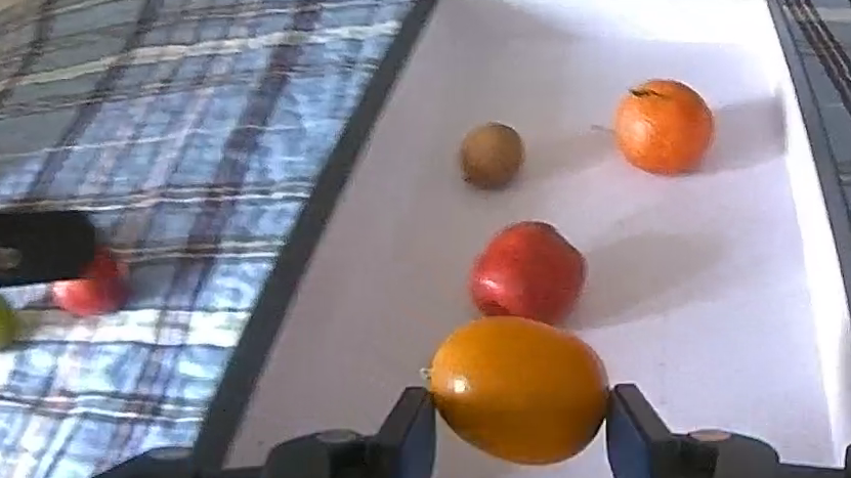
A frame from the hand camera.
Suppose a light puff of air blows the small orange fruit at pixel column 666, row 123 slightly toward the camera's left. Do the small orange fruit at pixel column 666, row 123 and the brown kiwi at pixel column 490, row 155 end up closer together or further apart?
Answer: closer together
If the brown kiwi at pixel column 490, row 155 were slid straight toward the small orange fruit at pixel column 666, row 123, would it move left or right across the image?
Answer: right
